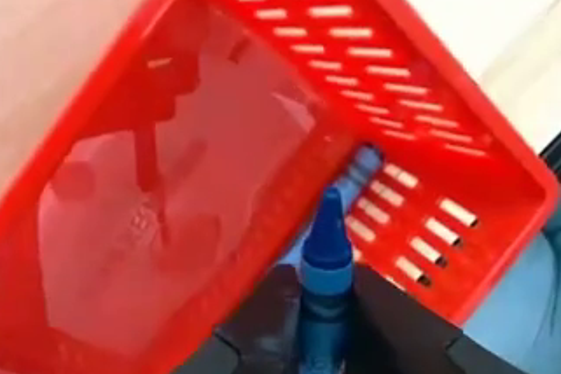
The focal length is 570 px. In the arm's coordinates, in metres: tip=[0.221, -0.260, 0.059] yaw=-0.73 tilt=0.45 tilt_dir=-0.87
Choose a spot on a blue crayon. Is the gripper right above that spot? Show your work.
Blue crayon: at (322, 296)
Where the gripper would land: (207, 178)
Offset right in the picture ≈ -0.008 m (measured in the arm's xy plane; from this camera angle, the point appears right of the landing spot)
Offset up in the picture ≈ 0.009 m (measured in the arm's xy plane; from this camera angle, the point appears below the landing spot)
Picture right, in the arm's axes = (cos(yaw), sin(yaw)) = (cos(-0.73), sin(-0.73)) = (0.745, -0.667)
Picture up, in the arm's axes = (-sin(yaw), cos(yaw)) = (0.667, 0.745)
Move = offset right × picture right + offset up × picture up = -0.008 × (0.745, -0.667) + 0.009 × (0.667, 0.745) = (0.000, 0.012) m
Goal = tip + move = (0.221, -0.260) + (0.000, 0.012) = (0.221, -0.248) m
Length of the move = √(0.000² + 0.012²) = 0.012 m
Lined up (within 0.02 m)? 0.012 < 0.02, so yes
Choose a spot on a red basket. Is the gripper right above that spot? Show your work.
Red basket: at (443, 173)
Where the gripper would land: (207, 178)
Offset right in the picture ≈ 0.061 m
Offset up in the picture ≈ 0.001 m
Picture right, in the arm's axes = (cos(yaw), sin(yaw)) = (cos(-0.73), sin(-0.73)) = (0.745, -0.667)
Picture up, in the arm's axes = (-sin(yaw), cos(yaw)) = (0.667, 0.745)
Move = offset right × picture right + offset up × picture up = 0.061 × (0.745, -0.667) + 0.001 × (0.667, 0.745) = (0.046, -0.040) m
Goal = tip + move = (0.221, -0.260) + (0.046, -0.040) = (0.267, -0.300) m
Length of the move = √(0.046² + (-0.040)²) = 0.061 m
Lined up (within 0.02 m)? 0.061 ≥ 0.02, so no
